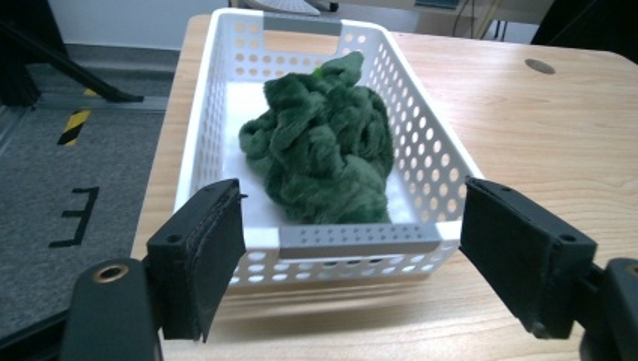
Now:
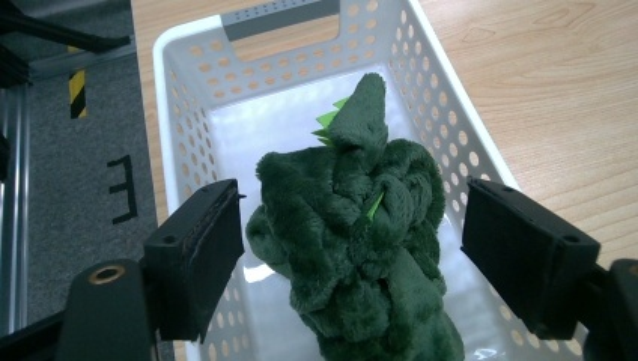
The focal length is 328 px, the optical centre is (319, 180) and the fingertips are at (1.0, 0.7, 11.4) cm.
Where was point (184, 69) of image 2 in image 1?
[225, 38]
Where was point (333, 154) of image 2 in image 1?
[321, 76]
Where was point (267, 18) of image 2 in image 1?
[292, 22]
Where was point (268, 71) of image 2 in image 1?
[280, 64]
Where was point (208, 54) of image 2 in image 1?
[246, 33]
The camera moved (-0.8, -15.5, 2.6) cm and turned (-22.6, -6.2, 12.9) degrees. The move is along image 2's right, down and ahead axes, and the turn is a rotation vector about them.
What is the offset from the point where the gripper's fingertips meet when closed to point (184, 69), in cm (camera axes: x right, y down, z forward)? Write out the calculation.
Same point in image 1: (225, 38)
Lens distortion: small
With the camera's turn undone = (225, 38) rotated by (22.6, 6.2, -12.9) degrees = (188, -117)
Disparity in y = -117 − 69 = -186 px
Pixels from centre = -117 − 180 = -297 px
Depth = (focal length × move down − pixels from centre × move ahead) ÷ disparity = (328 × (-15.5) − (-297) × 2.6) ÷ (-186) = (-5084 − (-772.2)) ÷ (-186) = -4311.8 ÷ (-186) = 23.2 cm
Right of the camera = (x − centre x) × depth ÷ focal length = (184 − 319) × 23.2 ÷ 328 = -9.5 cm
Down from the camera = (y − centre y) × depth ÷ focal length = (69 − 180) × 23.2 ÷ 328 = -7.9 cm
From the fingertips = (right, down, depth) − fingertips = (-9.5, -7.9, 23.2) − (1.0, 0.7, 11.4) = (-10.5, -8.6, 11.8) cm
Between the fingers? no
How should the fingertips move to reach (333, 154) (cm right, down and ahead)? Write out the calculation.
Same point in image 1: (321, 76)
Lens distortion: small
With the camera's turn undone = (321, 76) rotated by (22.6, 6.2, -12.9) degrees = (315, -98)
Disparity in y = -98 − 154 = -252 px
Pixels from centre = -98 − 180 = -278 px
Depth = (focal length × move down − pixels from centre × move ahead) ÷ disparity = (328 × (-15.5) − (-278) × 2.6) ÷ (-252) = (-5084 − (-722.8)) ÷ (-252) = -4361.2 ÷ (-252) = 17.3 cm
Right of the camera = (x − centre x) × depth ÷ focal length = (333 − 319) × 17.3 ÷ 328 = 0.7 cm
Down from the camera = (y − centre y) × depth ÷ focal length = (154 − 180) × 17.3 ÷ 328 = -1.4 cm
From the fingertips = (right, down, depth) − fingertips = (0.7, -1.4, 17.3) − (1.0, 0.7, 11.4) = (-0.3, -2.1, 5.9) cm
Between the fingers? no
